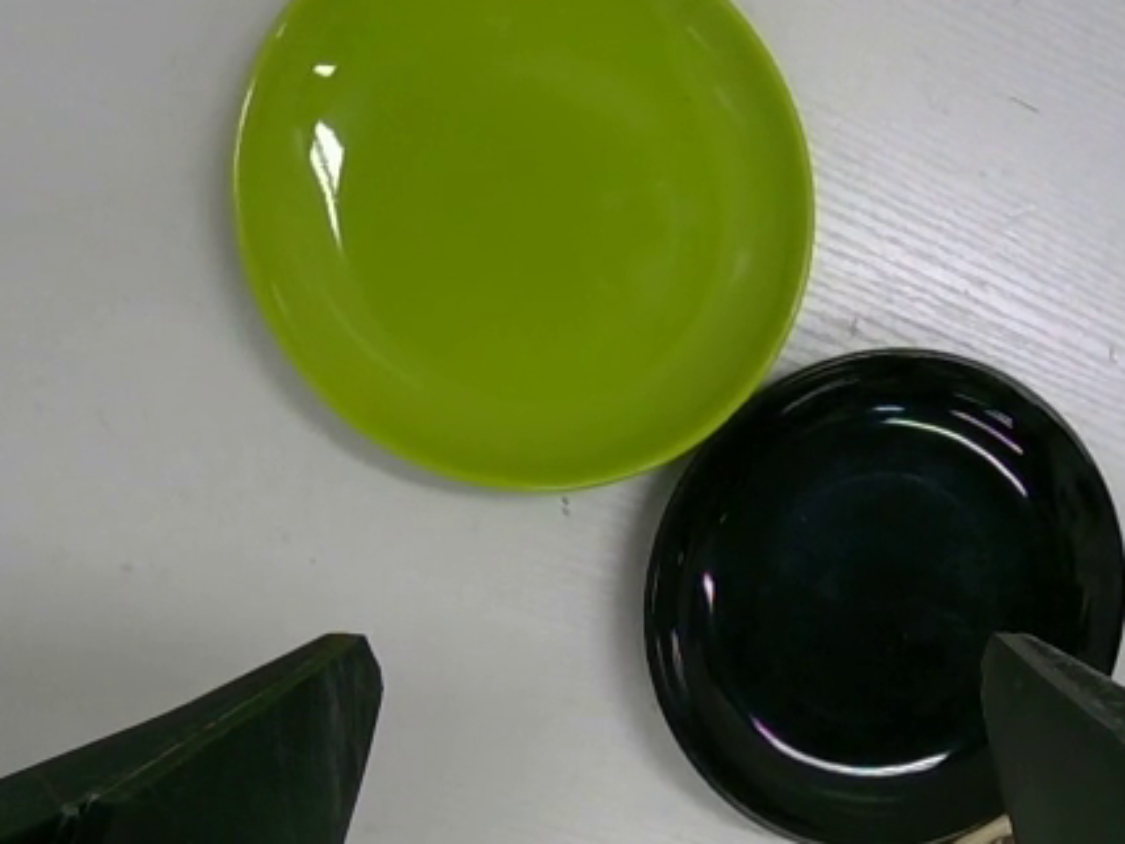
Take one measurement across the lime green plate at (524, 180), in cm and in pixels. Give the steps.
True size ≈ 14.9 cm
Edges: (235, 195), (810, 195)
Apparent size = 810 − 235 = 575 px
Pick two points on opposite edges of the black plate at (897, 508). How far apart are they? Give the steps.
True size ≈ 14.7 cm
Edges: (722, 794), (1032, 396)
Apparent size = √((1032 − 722)² + (794 − 396)²) = 504 px
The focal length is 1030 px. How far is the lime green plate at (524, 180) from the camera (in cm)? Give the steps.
Distance from the camera = focal length × true size / apparent size = 1030 × 14.9 / 575 = 26.7 cm
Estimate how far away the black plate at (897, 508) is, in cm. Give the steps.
Distance from the camera = focal length × true size / apparent size = 1030 × 14.7 / 504 = 30.0 cm
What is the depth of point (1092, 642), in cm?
31.7
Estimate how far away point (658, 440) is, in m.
0.284
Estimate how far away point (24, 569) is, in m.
0.264
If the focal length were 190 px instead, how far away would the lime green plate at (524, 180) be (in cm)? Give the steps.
Distance from the camera = focal length × true size / apparent size = 190 × 14.9 / 575 = 4.9 cm
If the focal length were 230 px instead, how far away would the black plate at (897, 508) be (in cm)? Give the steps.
Distance from the camera = focal length × true size / apparent size = 230 × 14.7 / 504 = 6.7 cm
